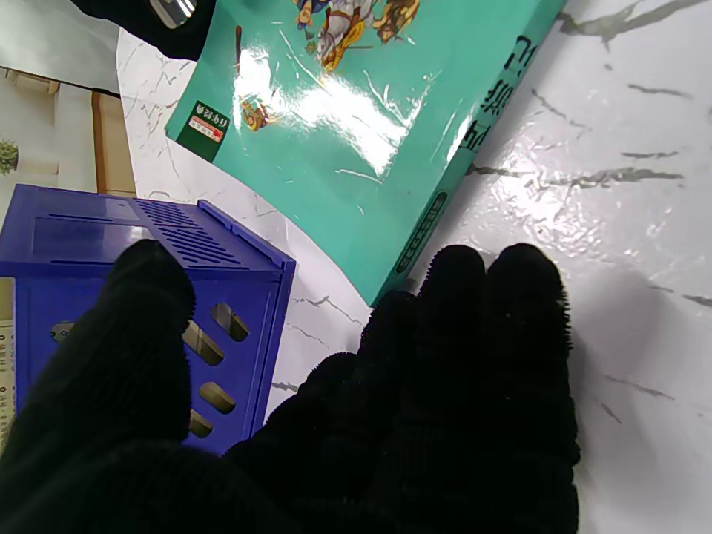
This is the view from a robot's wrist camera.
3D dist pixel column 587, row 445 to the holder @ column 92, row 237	213 millimetres.
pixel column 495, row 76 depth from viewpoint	113 millimetres.
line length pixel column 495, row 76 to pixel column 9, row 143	982 millimetres.
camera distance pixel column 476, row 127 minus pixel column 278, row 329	-100 millimetres.
